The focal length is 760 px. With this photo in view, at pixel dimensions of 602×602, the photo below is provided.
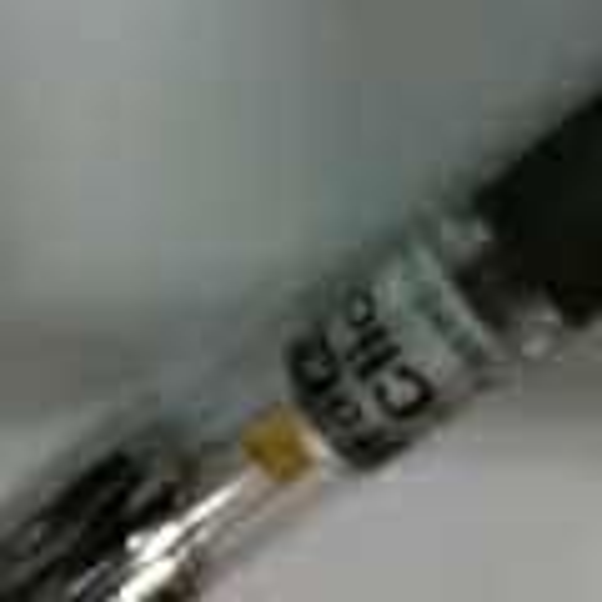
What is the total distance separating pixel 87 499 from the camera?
0.067 meters

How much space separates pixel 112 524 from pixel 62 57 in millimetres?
37

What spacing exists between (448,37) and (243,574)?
0.177 ft

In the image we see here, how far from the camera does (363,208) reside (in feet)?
0.190

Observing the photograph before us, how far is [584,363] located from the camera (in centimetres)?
6.2

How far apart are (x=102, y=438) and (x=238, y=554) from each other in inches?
0.72

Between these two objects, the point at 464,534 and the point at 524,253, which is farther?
the point at 464,534

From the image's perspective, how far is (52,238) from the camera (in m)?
0.061

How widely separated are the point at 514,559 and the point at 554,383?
20 millimetres

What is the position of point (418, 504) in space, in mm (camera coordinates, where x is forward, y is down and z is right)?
(71, 17, 9)

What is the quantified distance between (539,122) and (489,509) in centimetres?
3.5

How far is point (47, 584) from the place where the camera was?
6.6cm

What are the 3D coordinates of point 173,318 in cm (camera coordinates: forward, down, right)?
(6.4, -0.1, -1.3)

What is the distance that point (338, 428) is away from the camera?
5.4cm

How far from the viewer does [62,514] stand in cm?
6.8

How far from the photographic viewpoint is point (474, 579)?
0.075 meters

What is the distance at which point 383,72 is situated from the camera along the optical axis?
0.174 ft

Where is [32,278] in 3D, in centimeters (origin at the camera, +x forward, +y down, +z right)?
(6.3, -0.4, -2.4)

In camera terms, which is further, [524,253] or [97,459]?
[97,459]

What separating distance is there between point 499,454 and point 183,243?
33 millimetres
